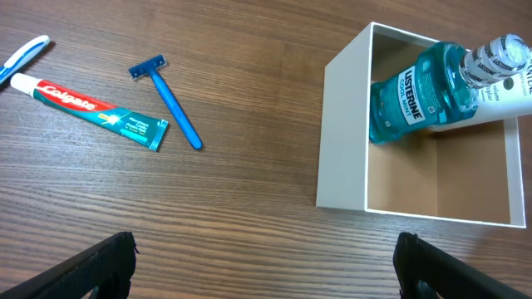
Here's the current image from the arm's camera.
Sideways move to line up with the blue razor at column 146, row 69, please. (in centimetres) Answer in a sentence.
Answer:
The side-to-side move that centers the gripper on the blue razor at column 146, row 69 is 13 cm left.
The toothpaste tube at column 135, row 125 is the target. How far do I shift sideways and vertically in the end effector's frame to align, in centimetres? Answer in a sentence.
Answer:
The sideways and vertical offset from the gripper's axis to the toothpaste tube at column 135, row 125 is 14 cm left and 3 cm down.
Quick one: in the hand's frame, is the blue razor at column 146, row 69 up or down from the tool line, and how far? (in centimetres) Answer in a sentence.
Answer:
The gripper's vertical error to the blue razor at column 146, row 69, expressed in its own frame, is 2 cm up.
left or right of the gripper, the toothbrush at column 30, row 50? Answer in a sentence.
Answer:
The toothbrush at column 30, row 50 lies to the gripper's left.
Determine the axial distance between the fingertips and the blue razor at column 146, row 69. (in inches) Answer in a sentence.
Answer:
Counting only the direction the gripper points, the blue razor at column 146, row 69 is ahead of the jaw tips by 9 in.
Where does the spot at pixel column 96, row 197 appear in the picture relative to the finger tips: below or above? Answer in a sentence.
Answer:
In the picture, the spot at pixel column 96, row 197 is above the finger tips.
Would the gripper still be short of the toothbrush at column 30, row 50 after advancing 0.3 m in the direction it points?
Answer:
nope
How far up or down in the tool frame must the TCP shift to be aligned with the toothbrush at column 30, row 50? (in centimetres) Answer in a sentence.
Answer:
In gripper coordinates, the vertical correction needed to align with the toothbrush at column 30, row 50 is 4 cm up.
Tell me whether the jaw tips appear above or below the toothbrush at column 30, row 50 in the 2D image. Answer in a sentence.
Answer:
The jaw tips appear below the toothbrush at column 30, row 50 in the 2D image.
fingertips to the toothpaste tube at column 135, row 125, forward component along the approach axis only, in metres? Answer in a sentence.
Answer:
The forward offset of the toothpaste tube at column 135, row 125 from the gripper's fingertips along the approach axis is 0.19 m.
